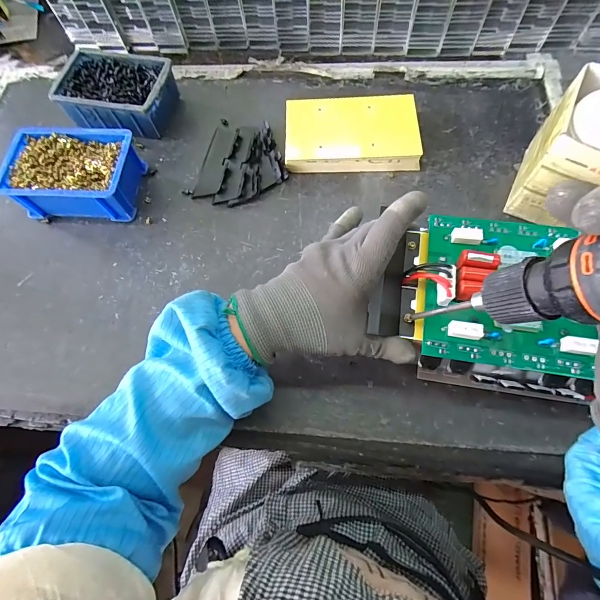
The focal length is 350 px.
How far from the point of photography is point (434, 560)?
0.348m

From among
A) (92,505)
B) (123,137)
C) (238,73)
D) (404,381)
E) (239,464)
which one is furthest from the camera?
(238,73)

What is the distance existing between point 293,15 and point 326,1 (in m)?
0.050

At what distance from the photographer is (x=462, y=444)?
323 mm

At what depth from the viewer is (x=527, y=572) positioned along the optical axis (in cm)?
68.8

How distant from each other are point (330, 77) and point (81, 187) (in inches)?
14.88

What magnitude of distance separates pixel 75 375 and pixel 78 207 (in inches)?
7.93

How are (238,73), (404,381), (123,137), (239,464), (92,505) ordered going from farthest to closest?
(238,73) → (239,464) → (123,137) → (404,381) → (92,505)

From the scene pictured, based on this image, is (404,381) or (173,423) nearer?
(173,423)

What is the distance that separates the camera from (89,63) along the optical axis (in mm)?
495

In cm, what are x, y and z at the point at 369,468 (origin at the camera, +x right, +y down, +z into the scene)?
(6.6, 16.0, 33.2)

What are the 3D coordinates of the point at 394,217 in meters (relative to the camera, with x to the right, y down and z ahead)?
(0.071, -0.061, 0.265)

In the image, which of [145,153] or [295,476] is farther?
[145,153]

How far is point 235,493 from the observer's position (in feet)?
1.439

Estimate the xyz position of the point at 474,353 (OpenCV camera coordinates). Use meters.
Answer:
(0.129, 0.040, 0.261)

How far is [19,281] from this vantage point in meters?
0.406

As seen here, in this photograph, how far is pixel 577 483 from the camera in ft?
0.646

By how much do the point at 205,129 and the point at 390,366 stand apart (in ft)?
1.322

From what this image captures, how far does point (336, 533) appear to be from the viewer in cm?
35.8

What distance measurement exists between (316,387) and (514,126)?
17.07 inches

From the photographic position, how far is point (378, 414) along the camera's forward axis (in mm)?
339

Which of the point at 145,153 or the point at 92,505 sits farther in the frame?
the point at 145,153

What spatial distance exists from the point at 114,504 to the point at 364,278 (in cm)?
22.7
